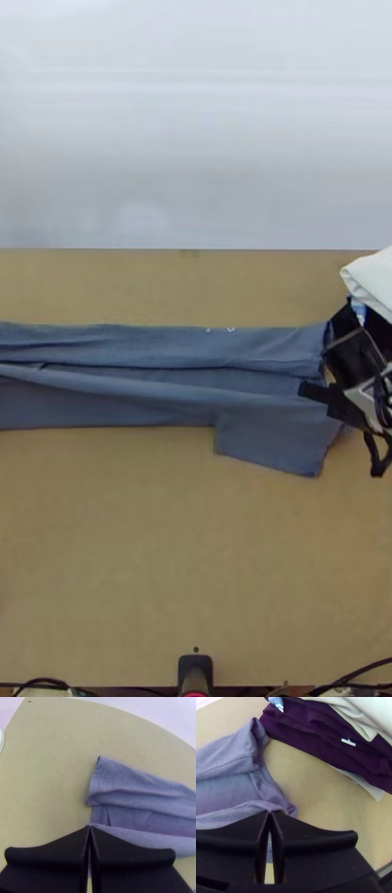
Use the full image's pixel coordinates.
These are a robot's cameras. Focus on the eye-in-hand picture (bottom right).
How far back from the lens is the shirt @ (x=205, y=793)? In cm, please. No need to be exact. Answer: 21cm
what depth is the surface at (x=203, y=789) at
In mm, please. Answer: 210mm
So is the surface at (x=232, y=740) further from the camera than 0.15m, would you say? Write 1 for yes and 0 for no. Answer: 1
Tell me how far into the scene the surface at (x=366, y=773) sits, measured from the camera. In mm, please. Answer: 198mm
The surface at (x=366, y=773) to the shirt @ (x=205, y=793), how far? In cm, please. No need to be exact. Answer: 32cm
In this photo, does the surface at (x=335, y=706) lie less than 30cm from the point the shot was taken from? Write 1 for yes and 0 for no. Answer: 1
